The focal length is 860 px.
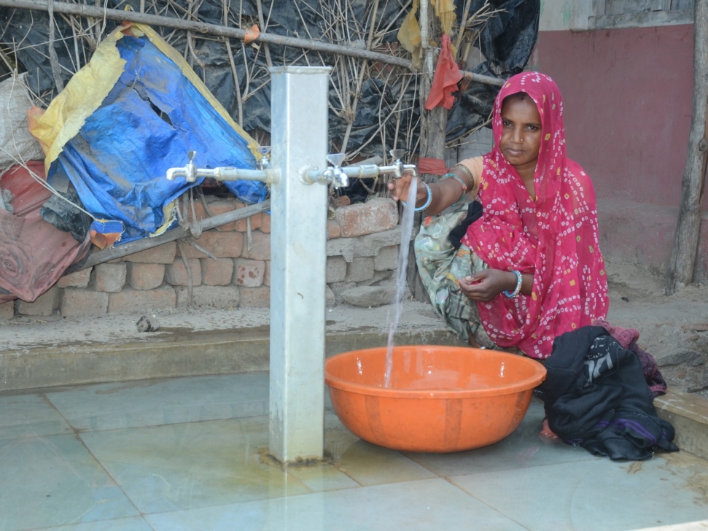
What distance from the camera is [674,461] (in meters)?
2.82

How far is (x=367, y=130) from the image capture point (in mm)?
4824

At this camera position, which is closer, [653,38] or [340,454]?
[340,454]

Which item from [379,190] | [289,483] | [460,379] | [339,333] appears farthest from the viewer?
[379,190]

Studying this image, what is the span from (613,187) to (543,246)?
2.85 m

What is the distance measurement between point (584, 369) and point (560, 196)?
82 cm

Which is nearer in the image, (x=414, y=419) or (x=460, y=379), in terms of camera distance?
(x=414, y=419)

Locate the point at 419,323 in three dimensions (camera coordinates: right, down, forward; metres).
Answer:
(0.33, 0.29, 4.30)

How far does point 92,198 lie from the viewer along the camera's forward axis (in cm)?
389

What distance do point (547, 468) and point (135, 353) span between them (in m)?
1.79

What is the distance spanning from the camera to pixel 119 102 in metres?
3.98

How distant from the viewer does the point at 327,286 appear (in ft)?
15.4

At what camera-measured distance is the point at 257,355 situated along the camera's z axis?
12.6 ft

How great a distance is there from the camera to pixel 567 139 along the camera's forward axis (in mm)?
6472

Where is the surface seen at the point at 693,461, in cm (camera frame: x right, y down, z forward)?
(112, 64, 282)

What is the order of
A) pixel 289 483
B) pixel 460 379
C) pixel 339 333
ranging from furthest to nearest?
pixel 339 333 > pixel 460 379 > pixel 289 483

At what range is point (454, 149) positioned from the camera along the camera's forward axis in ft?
17.0

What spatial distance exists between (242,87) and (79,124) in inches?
39.9

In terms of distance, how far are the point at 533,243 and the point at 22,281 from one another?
2224 mm

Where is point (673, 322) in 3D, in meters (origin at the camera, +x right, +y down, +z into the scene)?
(1.79, 0.32, 4.80)

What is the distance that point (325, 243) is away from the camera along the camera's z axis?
8.32 ft

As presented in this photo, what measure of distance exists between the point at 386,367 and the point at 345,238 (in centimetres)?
161

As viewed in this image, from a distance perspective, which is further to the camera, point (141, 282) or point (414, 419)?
point (141, 282)
